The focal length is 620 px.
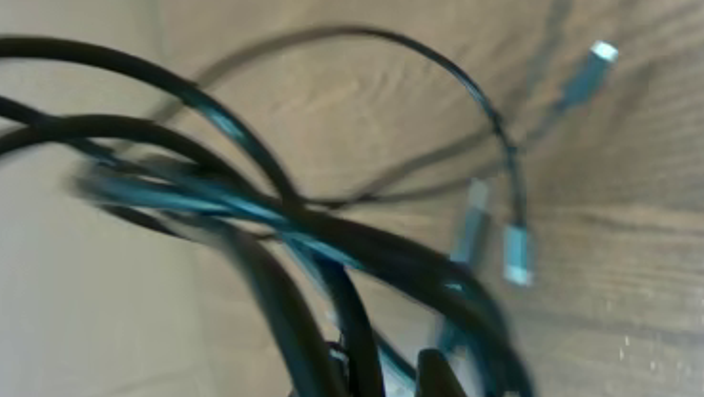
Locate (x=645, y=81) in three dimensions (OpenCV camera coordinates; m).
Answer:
(0.166, -0.066, 0.335)

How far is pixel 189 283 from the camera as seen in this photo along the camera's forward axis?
95.9 cm

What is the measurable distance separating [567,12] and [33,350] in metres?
0.769

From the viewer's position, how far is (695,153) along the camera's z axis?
319mm

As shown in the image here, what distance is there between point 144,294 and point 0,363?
18.6 cm

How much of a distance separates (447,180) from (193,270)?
583 mm

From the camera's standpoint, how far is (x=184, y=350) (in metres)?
0.947

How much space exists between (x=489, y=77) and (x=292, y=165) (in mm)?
296

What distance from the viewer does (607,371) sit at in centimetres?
39.1

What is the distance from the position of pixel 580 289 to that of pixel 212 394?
0.713m

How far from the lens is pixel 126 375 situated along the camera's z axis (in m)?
0.897

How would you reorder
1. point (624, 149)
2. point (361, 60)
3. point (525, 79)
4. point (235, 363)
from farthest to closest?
point (235, 363)
point (361, 60)
point (525, 79)
point (624, 149)

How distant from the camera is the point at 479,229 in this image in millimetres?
462

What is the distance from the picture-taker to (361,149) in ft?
1.858

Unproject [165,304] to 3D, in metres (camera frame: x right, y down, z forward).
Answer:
(-0.269, 0.151, 0.933)

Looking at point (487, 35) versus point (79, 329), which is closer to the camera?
point (487, 35)

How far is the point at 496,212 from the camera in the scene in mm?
444

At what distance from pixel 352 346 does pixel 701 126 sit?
0.295m

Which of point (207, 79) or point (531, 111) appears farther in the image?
point (207, 79)

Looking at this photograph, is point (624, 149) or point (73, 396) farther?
point (73, 396)

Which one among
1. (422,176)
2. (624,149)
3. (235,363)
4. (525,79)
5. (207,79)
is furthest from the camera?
(235,363)

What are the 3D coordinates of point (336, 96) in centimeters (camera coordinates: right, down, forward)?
(-1.4, -9.8, 58.7)

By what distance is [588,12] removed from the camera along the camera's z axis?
356mm
